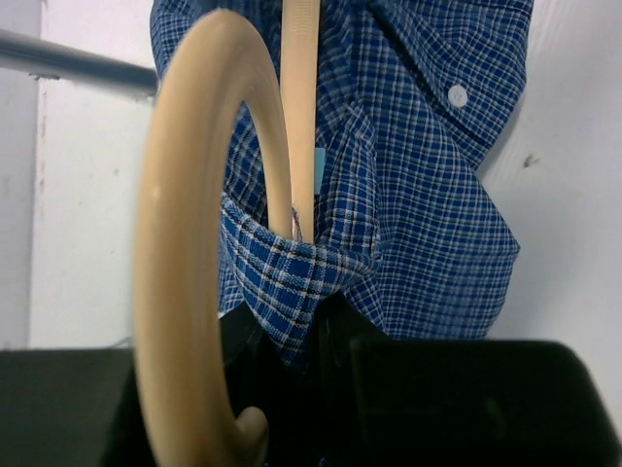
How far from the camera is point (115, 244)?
0.459 m

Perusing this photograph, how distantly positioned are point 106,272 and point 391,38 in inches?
16.90

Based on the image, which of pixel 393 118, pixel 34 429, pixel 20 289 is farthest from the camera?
pixel 20 289

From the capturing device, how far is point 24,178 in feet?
1.655

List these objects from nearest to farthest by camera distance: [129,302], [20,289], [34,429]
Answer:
[34,429]
[129,302]
[20,289]

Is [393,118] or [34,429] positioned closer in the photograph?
[34,429]

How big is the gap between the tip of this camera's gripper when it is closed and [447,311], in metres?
0.135

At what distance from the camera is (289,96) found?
11.9 centimetres

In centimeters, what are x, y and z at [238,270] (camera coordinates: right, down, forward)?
(-1.9, 1.0, 10.0)

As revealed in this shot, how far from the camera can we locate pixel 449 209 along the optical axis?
230mm

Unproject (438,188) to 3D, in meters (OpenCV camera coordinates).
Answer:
(0.078, -0.027, 0.229)

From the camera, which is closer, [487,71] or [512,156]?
[487,71]

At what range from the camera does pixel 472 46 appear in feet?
0.768

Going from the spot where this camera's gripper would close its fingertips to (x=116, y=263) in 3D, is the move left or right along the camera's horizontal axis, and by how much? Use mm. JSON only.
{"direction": "left", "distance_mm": 235}

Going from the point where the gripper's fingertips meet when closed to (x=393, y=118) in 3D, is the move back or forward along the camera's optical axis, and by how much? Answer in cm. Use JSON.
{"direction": "forward", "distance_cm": 6.6}

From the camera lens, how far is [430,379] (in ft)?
0.100

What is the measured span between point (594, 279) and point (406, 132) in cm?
17.3

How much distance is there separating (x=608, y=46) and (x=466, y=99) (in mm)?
101

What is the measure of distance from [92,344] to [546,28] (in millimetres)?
589

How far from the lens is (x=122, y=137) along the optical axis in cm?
43.4

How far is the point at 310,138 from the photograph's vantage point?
122mm

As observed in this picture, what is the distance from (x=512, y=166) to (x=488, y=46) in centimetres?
8.5

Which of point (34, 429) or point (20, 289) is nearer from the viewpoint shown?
point (34, 429)

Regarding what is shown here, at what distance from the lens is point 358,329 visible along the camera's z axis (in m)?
0.087

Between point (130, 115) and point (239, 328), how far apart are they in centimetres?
41.5

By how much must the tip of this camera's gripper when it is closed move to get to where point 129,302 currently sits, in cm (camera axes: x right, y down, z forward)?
(-21.6, 6.8, 30.8)

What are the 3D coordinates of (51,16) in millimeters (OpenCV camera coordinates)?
(-324, -269, 465)
